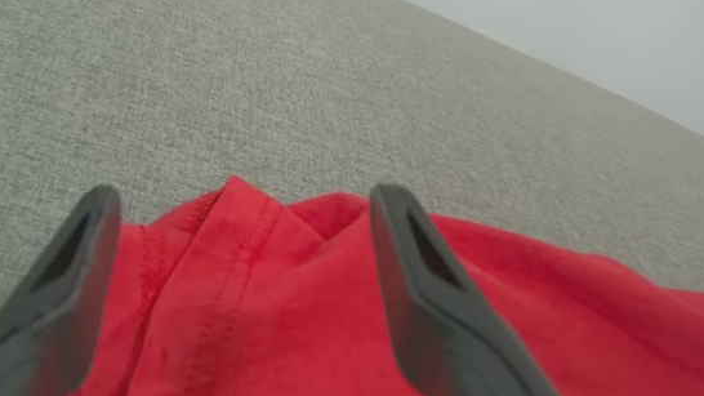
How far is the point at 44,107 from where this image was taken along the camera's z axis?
176 mm

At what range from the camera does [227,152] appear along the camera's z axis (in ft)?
0.673

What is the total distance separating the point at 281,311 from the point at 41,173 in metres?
0.076

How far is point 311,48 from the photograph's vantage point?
0.931 ft

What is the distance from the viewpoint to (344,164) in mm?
234

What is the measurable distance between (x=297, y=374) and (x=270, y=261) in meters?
0.033

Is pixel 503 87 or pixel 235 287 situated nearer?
pixel 235 287

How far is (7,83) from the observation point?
174 mm

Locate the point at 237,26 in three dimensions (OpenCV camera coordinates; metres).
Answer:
(-0.049, -0.074, 0.265)

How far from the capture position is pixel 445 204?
0.251 m

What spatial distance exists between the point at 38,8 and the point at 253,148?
92mm

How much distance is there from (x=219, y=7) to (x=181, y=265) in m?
0.153

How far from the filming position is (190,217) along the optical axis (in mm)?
173

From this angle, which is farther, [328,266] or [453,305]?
[328,266]

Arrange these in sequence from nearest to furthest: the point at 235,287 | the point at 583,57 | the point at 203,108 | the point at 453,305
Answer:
the point at 453,305 < the point at 235,287 < the point at 203,108 < the point at 583,57

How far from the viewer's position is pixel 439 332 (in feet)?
0.269

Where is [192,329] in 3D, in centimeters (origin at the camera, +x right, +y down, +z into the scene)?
(-3.9, 3.2, 14.8)

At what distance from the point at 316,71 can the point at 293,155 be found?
2.45 inches

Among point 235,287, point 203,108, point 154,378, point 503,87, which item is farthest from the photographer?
point 503,87

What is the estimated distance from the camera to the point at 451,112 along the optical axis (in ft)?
1.011

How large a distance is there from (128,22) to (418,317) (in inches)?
7.38

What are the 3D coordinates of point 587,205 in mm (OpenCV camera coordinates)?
(108, 4, 316)
